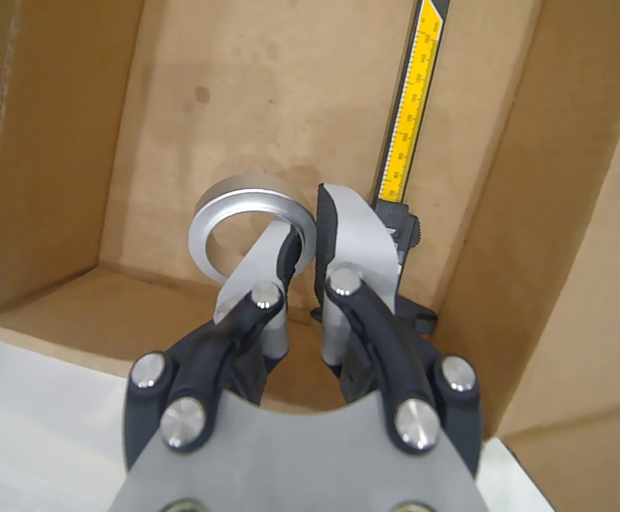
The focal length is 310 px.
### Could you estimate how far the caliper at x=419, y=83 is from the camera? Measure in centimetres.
Roughly 14.4 centimetres.

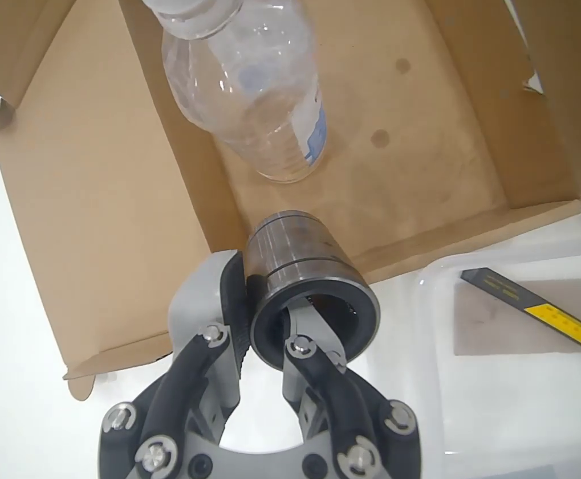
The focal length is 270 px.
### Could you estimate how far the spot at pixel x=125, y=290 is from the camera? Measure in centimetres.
Roughly 22.5 centimetres.

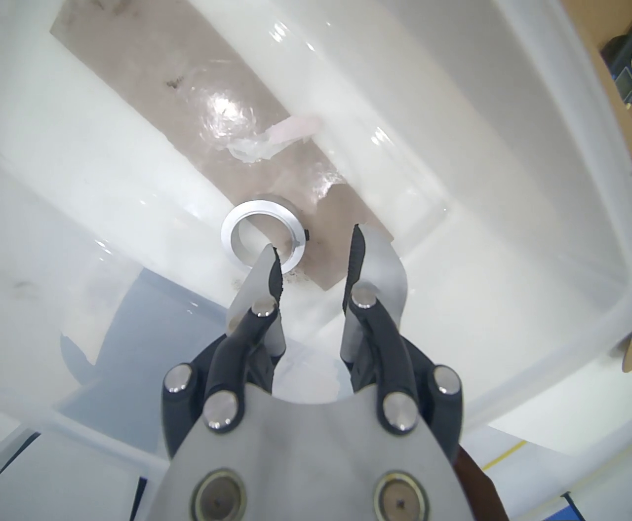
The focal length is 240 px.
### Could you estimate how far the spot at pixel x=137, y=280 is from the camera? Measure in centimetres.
Roughly 16.2 centimetres.

